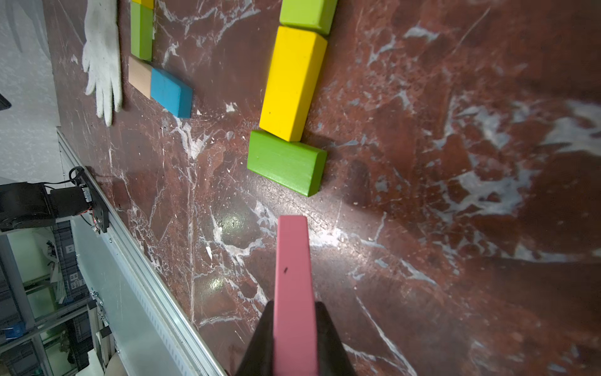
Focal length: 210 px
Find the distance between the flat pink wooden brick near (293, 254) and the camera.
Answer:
I'd estimate 9.2 cm.
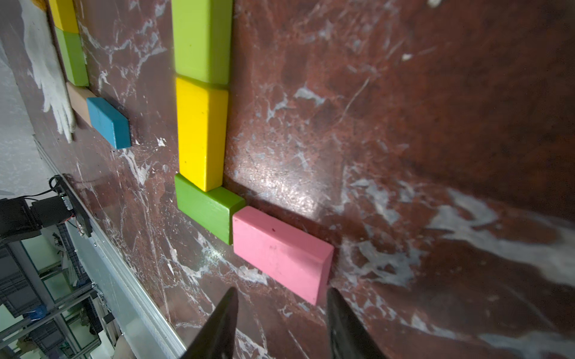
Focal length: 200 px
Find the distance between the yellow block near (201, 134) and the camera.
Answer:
I'd estimate 11.9 cm.
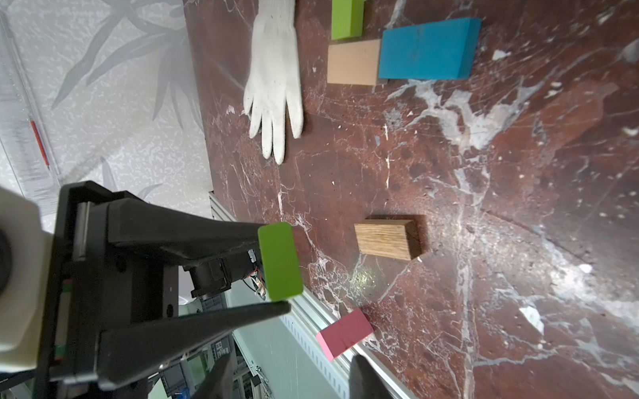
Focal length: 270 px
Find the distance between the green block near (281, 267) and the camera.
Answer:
I'd estimate 10.9 cm.
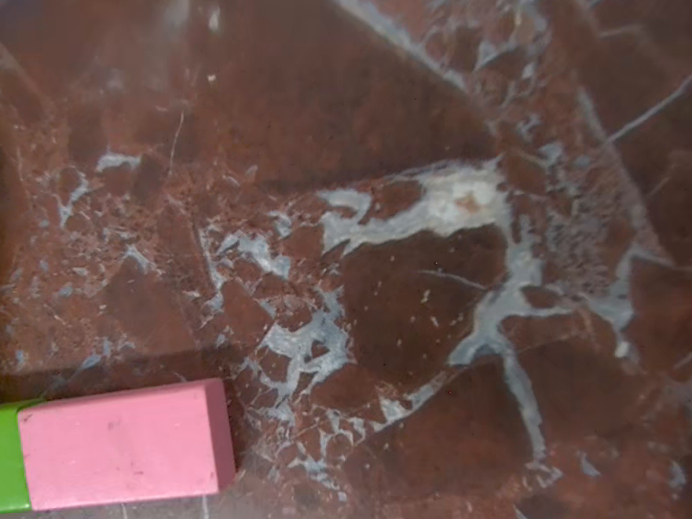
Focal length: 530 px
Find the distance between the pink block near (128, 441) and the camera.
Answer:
I'd estimate 14.3 cm.
